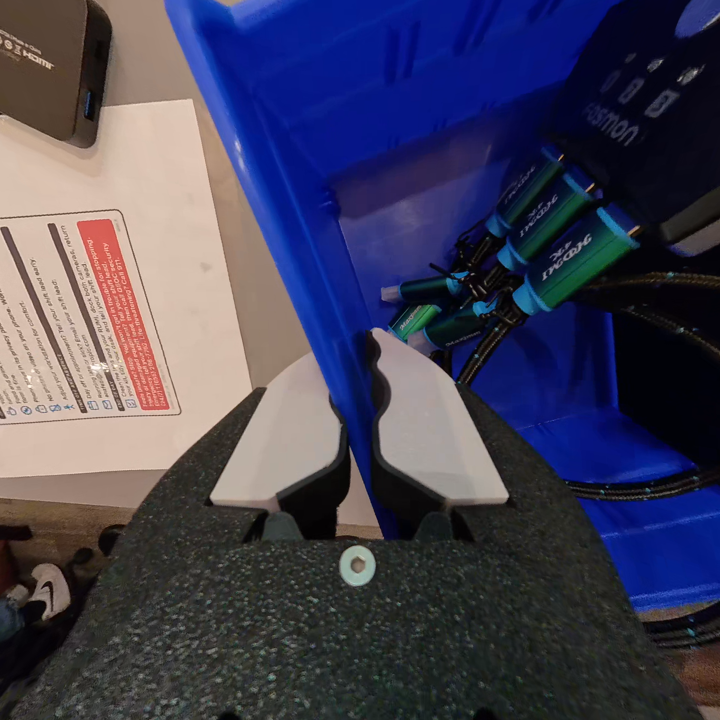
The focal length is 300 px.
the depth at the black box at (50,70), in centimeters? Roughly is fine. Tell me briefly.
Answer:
13cm, roughly.
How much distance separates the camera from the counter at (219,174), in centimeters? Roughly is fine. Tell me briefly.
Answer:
About 16cm.
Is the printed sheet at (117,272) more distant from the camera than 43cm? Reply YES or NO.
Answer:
NO
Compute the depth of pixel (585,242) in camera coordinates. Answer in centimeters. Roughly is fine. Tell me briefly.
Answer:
Around 10cm.
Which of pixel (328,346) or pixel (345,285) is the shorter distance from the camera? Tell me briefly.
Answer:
Pixel (328,346), by the look of it.
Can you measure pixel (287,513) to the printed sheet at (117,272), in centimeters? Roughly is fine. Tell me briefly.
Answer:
roughly 19cm
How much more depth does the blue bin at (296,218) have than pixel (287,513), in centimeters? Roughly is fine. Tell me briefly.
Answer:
Roughly 3cm.
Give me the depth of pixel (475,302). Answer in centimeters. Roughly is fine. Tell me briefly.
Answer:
14cm, roughly.
